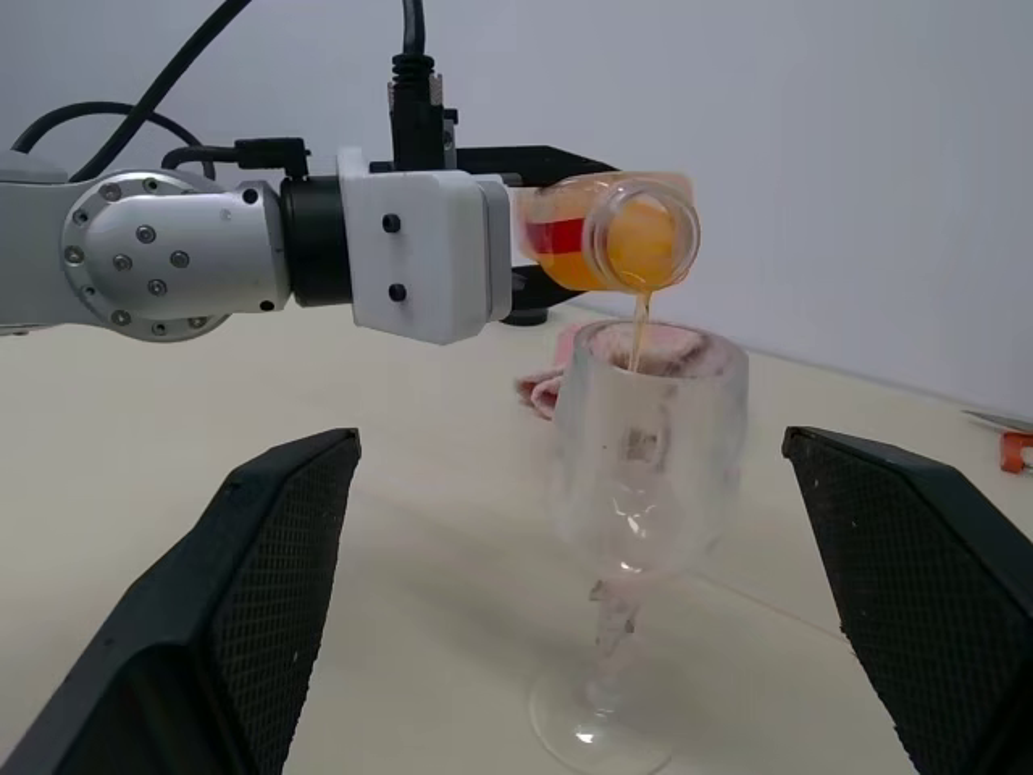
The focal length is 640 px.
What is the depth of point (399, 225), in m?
0.193
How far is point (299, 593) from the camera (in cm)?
7.6
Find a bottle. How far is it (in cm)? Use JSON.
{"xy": [610, 230], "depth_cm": 20.2}
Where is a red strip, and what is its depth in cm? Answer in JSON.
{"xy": [554, 234], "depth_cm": 21.8}
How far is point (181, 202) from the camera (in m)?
0.204
